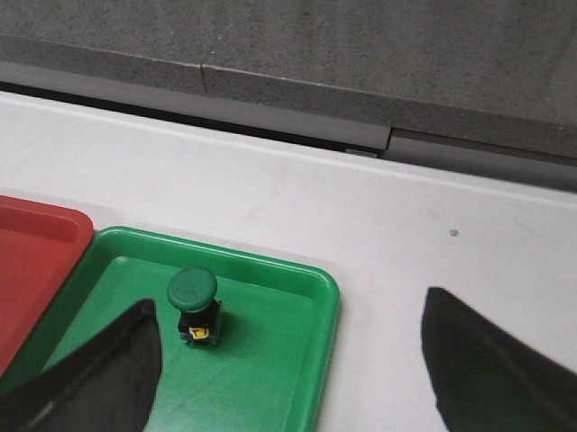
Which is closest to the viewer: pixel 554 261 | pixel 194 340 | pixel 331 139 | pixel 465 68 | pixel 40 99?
pixel 194 340

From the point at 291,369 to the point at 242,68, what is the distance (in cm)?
32.1

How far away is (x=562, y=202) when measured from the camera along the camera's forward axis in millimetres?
502

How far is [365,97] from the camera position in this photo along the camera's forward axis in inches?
18.73

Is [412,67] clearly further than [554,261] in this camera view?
Yes

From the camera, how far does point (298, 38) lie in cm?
54.0

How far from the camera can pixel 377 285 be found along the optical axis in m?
0.43

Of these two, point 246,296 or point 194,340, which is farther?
point 246,296

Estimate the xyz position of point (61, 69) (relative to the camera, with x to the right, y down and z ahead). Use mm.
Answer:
(-279, -169, 557)

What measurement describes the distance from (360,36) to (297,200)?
0.22 m

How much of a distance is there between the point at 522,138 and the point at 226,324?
0.35 metres

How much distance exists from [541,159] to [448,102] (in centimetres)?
13.7

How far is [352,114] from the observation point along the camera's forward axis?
496mm

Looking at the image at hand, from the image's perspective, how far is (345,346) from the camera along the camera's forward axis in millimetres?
395

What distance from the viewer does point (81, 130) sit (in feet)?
1.91

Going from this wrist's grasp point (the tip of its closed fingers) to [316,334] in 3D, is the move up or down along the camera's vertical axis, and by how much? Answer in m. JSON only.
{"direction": "down", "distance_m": 0.079}

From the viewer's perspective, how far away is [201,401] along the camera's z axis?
0.36m

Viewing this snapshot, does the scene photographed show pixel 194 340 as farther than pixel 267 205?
No

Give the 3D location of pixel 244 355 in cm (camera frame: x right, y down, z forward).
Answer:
(-3.6, 13.1, 38.8)

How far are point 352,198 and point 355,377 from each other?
0.658 ft

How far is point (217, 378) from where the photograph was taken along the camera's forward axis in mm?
375

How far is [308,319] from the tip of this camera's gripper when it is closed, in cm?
30.4

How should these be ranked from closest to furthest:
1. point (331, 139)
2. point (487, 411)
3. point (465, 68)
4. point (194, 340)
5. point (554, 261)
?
point (487, 411), point (194, 340), point (554, 261), point (465, 68), point (331, 139)

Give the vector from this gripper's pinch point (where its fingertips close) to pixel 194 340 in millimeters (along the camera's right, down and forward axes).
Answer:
(-81, 83, 264)

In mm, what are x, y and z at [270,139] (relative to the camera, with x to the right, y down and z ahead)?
(-19, -87, 582)

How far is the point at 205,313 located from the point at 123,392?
0.27 meters

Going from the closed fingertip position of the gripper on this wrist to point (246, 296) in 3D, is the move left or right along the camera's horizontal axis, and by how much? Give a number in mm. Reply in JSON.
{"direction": "left", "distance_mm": 40}
